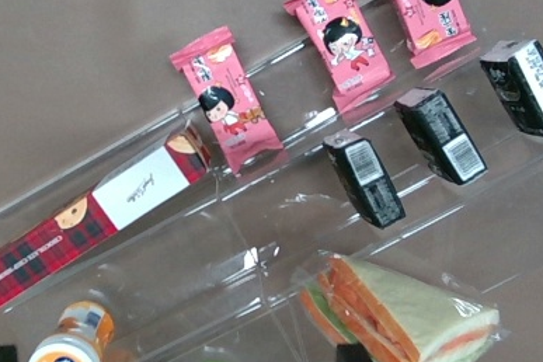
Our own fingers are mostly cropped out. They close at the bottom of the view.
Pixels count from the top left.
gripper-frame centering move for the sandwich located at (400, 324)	right 12.0 cm; down 6.6 cm
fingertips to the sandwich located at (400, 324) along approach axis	16.5 cm
